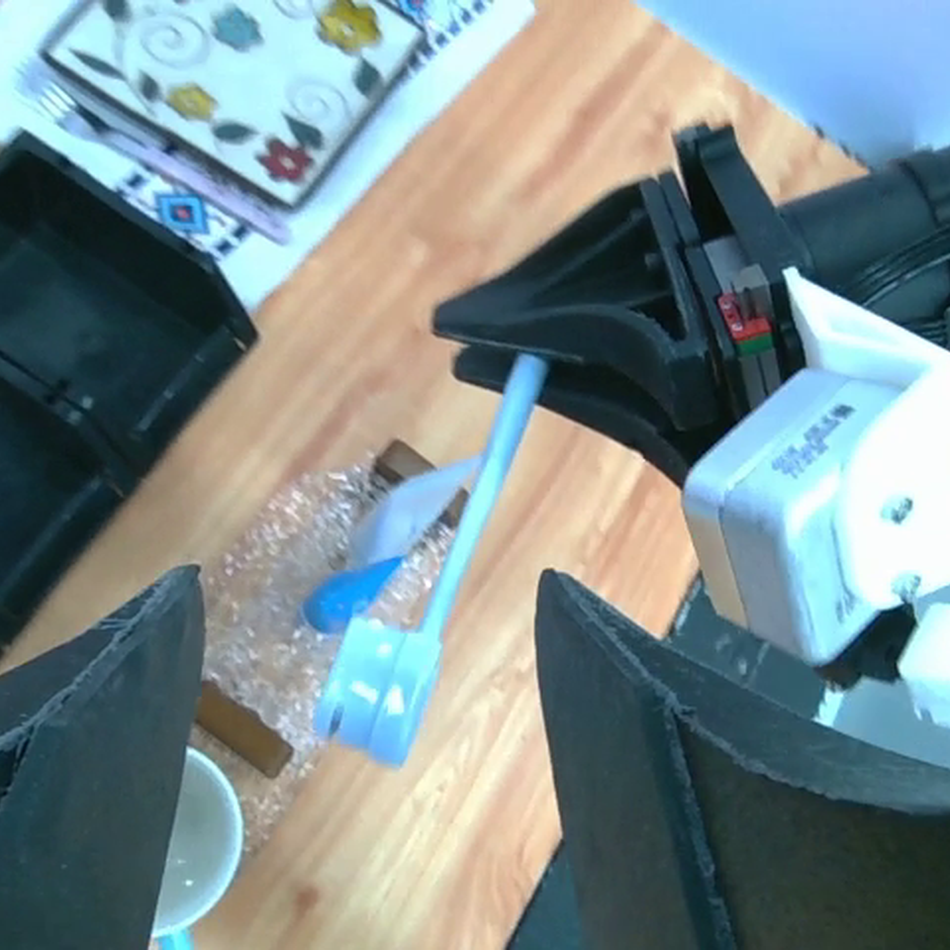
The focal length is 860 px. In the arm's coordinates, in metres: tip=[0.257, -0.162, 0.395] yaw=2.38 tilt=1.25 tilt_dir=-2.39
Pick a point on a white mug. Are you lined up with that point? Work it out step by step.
White mug: at (204, 846)
Where the gripper would land if lowered vertically: (261, 721)
Error right in the picture ≈ -0.024 m
Error up in the picture ≈ -0.059 m
Picture right, in the arm's axes = (cos(yaw), sin(yaw)) = (cos(2.38), sin(2.38)) = (-0.724, 0.690)
Picture up, in the arm's axes = (-sin(yaw), cos(yaw)) = (-0.690, -0.724)
Move = error right · picture right + error up · picture up = -0.024 · (-0.724, 0.690) + (-0.059) · (-0.690, -0.724) = (0.058, 0.026) m
Goal = tip + move = (0.257, -0.162) + (0.058, 0.026) = (0.315, -0.136) m
Distance to move = √(0.058² + 0.026²) = 0.064 m
Lined up (within 0.02 m)? 0.064 ≥ 0.02, so no
